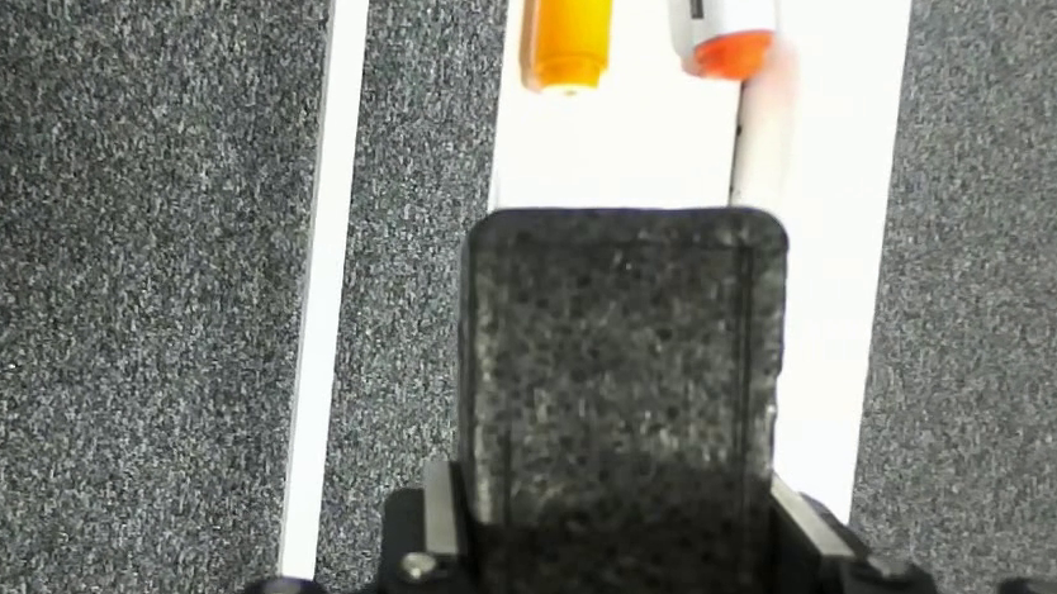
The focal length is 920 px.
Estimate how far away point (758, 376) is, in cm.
14.7
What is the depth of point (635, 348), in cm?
14.8
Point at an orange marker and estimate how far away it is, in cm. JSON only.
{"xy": [569, 32], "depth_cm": 20.0}
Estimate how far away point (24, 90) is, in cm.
81.5
